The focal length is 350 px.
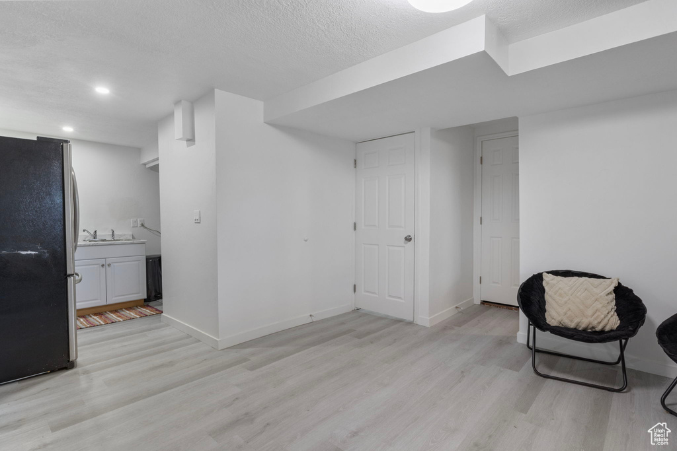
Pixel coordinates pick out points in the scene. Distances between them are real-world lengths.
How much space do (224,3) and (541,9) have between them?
171cm

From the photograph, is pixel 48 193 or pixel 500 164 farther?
pixel 500 164

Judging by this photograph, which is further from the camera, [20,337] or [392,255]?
[392,255]

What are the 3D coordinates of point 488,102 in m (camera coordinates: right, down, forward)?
(1.16, -0.96, 2.69)

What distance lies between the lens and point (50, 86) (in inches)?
112

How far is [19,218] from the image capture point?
2445mm

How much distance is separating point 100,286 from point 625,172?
5.51 metres

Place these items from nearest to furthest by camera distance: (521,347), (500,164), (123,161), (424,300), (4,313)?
1. (4,313)
2. (521,347)
3. (424,300)
4. (500,164)
5. (123,161)

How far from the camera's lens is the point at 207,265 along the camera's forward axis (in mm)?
3127

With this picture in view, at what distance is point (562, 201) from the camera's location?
2887 mm

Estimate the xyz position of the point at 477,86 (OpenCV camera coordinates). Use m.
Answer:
(0.95, -0.96, 2.38)

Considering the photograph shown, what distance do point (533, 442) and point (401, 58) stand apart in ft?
7.62

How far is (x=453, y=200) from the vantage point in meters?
4.01

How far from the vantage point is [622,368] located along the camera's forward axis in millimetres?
2275

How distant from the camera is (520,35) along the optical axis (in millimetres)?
2139

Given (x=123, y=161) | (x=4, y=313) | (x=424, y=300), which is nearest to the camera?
(x=4, y=313)

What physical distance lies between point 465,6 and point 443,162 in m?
2.08

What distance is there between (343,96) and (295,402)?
2.15m

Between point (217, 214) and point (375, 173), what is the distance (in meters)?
1.89

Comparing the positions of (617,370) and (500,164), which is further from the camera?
(500,164)

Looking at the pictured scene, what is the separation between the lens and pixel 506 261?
13.9 ft

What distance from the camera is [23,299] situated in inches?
96.3

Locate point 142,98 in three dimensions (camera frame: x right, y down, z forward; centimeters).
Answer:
(-178, -116, 316)
